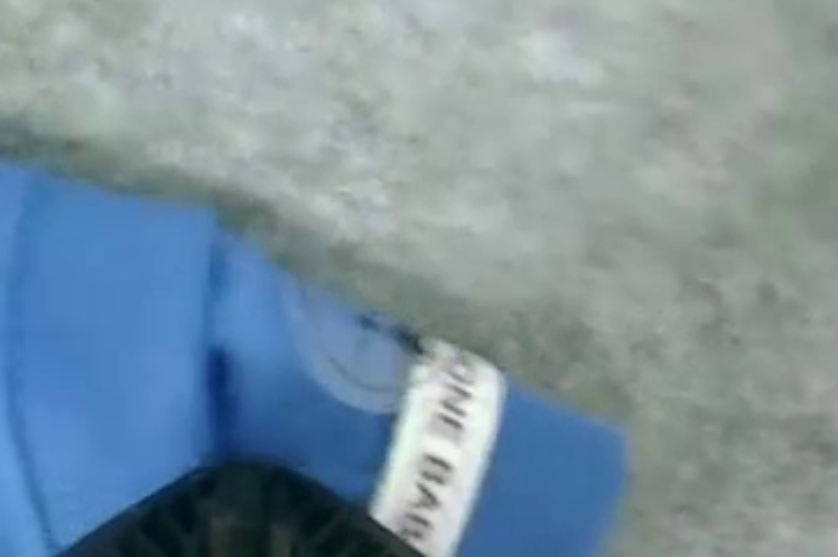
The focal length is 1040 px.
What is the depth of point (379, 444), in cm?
12.4
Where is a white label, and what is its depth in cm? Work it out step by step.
Location: (432, 479)
Opposite edges: (394, 439), (487, 467)
Span in pixels = sqrt((487 - 394)^2 + (467 - 439)^2) = 97 px
Physical span ≈ 1.2 cm
Depth = focal length * physical span / span in pixels = 1040 * 1.2 / 97 = 12.9 cm
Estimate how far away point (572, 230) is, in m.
0.124
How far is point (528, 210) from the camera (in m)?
0.123
